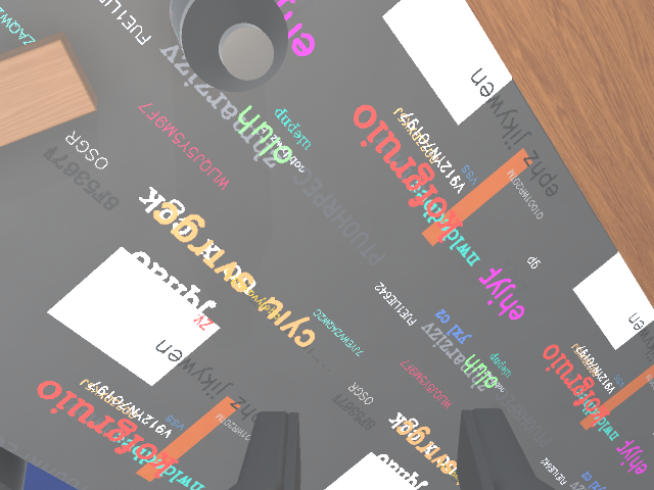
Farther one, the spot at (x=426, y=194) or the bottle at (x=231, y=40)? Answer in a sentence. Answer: The spot at (x=426, y=194) is the more distant one.
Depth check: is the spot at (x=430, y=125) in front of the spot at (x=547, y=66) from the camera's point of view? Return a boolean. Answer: True
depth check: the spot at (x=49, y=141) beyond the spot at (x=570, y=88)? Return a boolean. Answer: False
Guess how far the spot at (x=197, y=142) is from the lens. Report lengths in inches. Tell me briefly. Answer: Close to 21.9 in.
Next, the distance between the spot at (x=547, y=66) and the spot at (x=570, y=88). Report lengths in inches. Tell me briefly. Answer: 3.6 in
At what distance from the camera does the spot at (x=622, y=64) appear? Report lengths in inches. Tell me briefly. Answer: Estimated at 64.3 in.
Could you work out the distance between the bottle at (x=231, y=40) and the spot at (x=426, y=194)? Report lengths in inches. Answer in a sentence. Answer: It comes to 11.8 in.
